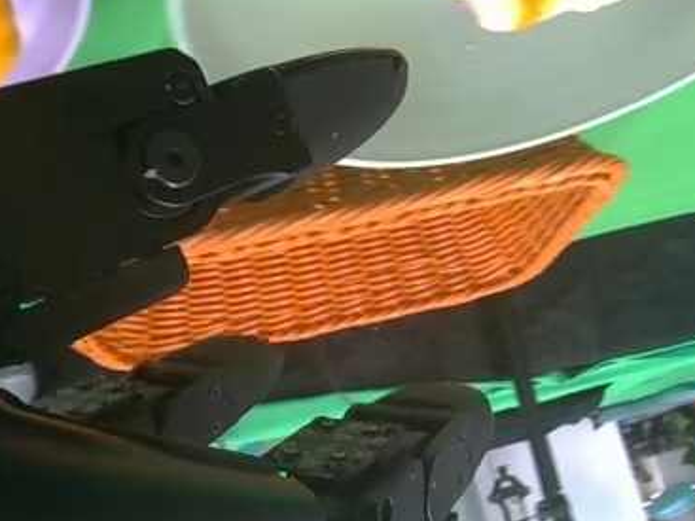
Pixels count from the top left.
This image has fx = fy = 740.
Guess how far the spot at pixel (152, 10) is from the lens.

That's 29.3 centimeters.

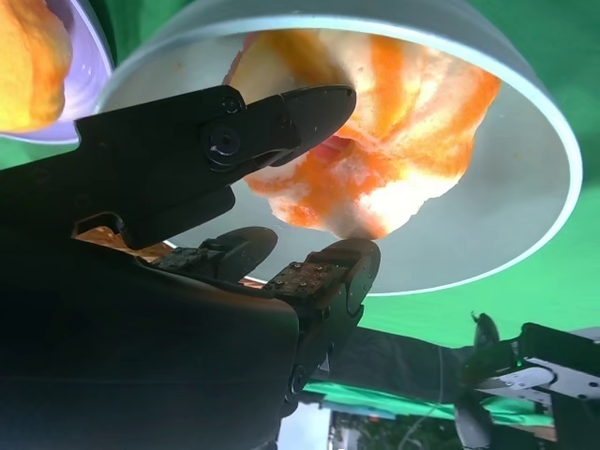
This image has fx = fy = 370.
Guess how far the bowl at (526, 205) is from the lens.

That's 17.5 centimeters.

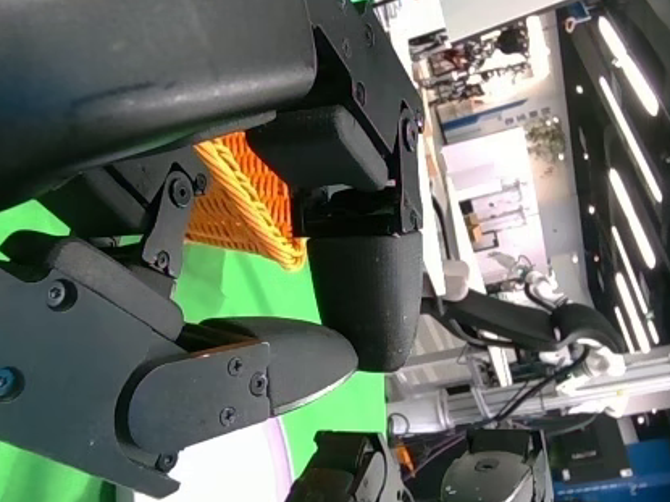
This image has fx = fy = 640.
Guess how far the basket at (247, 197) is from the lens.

That's 35.8 centimeters.

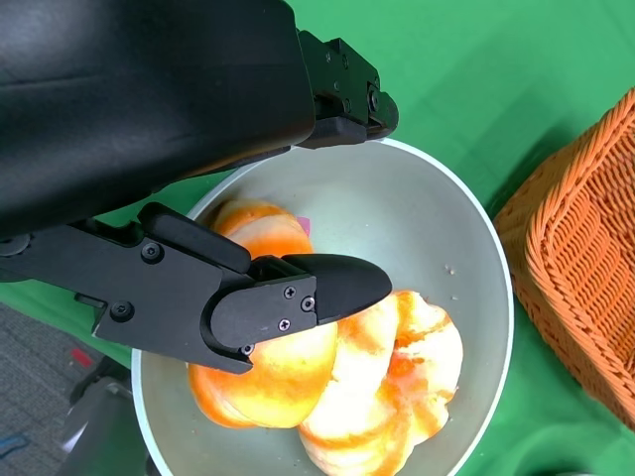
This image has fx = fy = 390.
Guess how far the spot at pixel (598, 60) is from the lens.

That's 37.1 centimeters.

